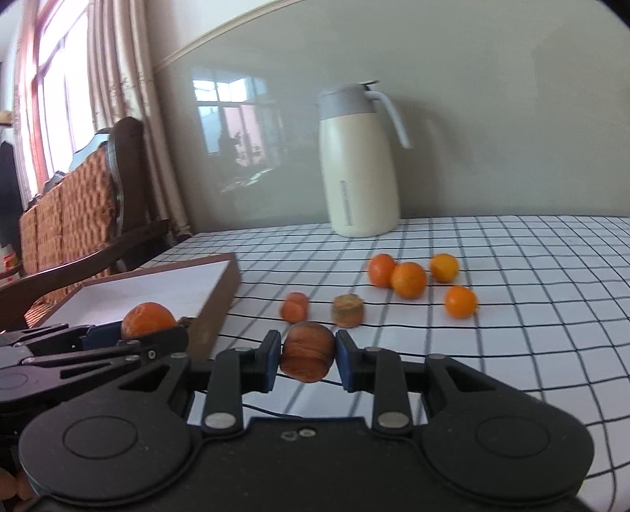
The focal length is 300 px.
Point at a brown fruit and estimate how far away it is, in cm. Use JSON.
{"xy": [307, 350], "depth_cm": 12.3}
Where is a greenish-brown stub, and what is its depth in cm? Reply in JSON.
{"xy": [348, 311], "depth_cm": 27.8}
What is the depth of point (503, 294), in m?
0.271
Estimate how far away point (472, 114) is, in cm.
46.1
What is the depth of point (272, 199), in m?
0.715
